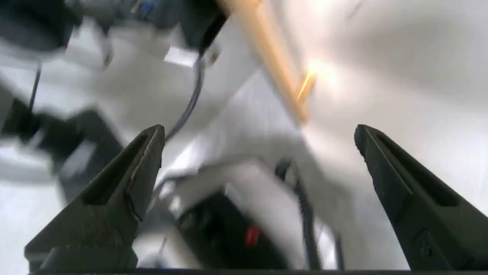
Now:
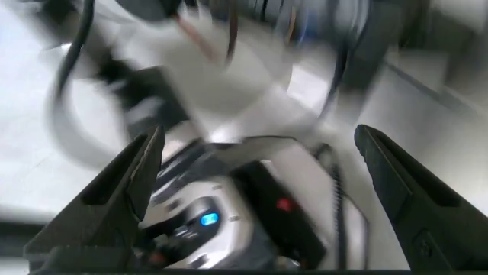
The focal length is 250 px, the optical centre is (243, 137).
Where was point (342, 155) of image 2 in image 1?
[309, 167]
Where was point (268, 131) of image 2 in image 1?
[236, 148]
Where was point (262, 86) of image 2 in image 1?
[222, 102]
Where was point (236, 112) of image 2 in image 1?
[203, 132]
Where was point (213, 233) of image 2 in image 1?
out of view
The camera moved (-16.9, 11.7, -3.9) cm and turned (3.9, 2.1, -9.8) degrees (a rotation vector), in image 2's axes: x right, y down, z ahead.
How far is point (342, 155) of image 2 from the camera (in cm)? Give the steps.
In image 1: (309, 167)
Lens distortion: small
Without the rotation = (309, 167) rotated by (-3.9, -2.1, 9.8) degrees = (293, 194)
Shift in x = 293 - 342 = -49 px
Pixels from centre = 293 - 243 = 50 px
Depth = (focal length * move right - pixels from centre * move ahead) / shift = (250 * (-16.9) - 50 * (-3.9)) / (-49) = (-4225 - (-195)) / (-49) = -4030 / (-49) = 82.2 cm
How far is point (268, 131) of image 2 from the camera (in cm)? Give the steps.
In image 1: (236, 148)
Lens distortion: small
Without the rotation = (236, 148) rotated by (-3.9, -2.1, 9.8) degrees = (224, 163)
Shift in x = 224 - 268 = -44 px
Pixels from centre = 224 - 243 = -19 px
Depth = (focal length * move right - pixels from centre * move ahead) / shift = (250 * (-16.9) - (-19) * (-3.9)) / (-44) = (-4225 - 74.1) / (-44) = -4299.1 / (-44) = 97.7 cm
